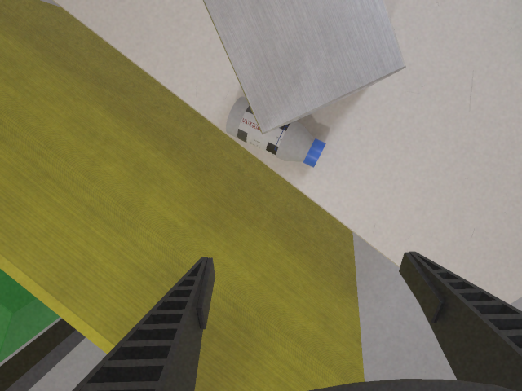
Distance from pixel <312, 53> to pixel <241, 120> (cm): 17.1
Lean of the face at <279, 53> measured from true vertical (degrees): 90
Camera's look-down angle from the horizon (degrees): 66
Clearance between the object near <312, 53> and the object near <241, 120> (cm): 0.6
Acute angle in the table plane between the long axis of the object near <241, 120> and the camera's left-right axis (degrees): 23
